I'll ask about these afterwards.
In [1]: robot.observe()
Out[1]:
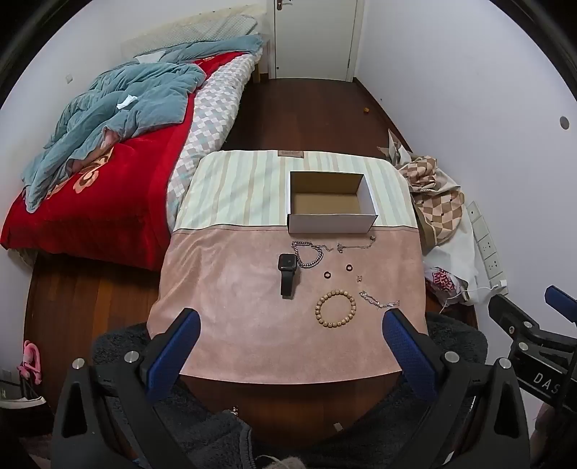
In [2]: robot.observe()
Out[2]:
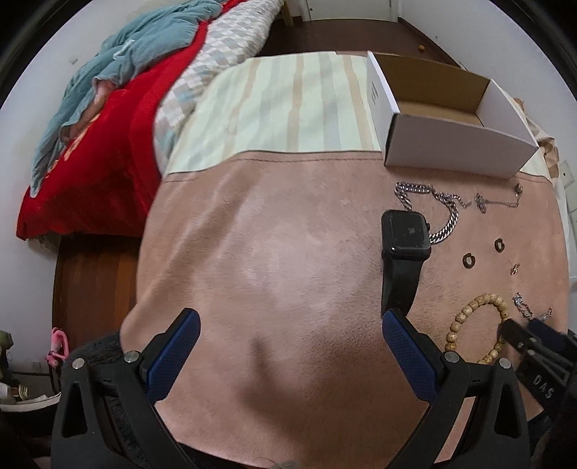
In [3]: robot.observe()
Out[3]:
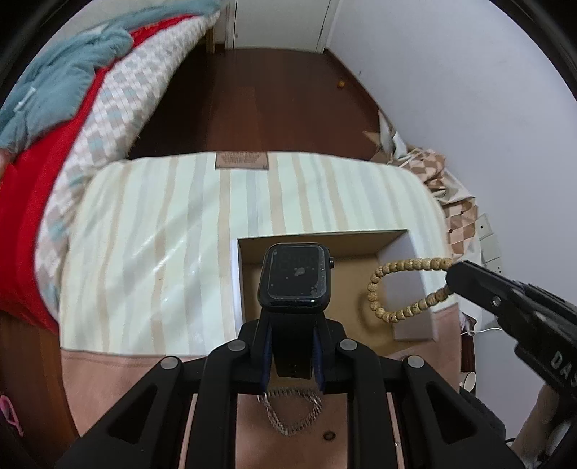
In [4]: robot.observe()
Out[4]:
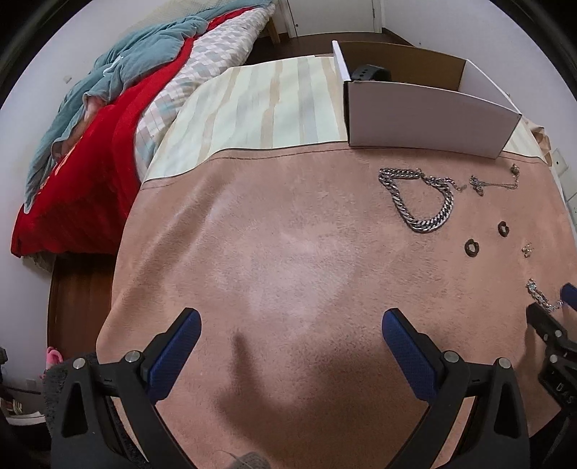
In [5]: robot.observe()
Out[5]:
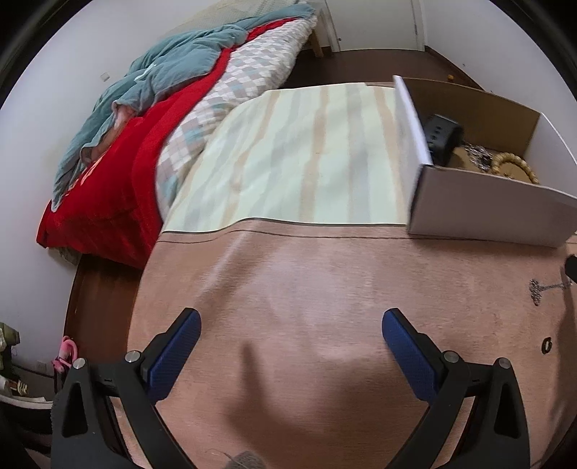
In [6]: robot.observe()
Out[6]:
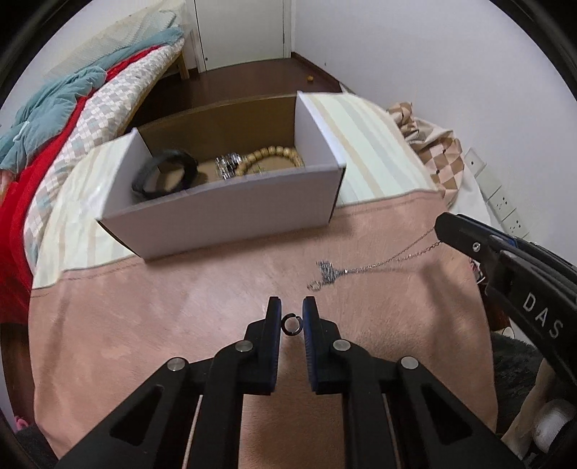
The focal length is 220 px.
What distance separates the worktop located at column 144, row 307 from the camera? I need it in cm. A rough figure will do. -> 16
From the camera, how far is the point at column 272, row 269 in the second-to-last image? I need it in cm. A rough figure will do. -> 17
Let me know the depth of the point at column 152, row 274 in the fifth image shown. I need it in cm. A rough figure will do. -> 21
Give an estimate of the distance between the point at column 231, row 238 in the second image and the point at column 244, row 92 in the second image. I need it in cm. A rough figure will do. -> 24
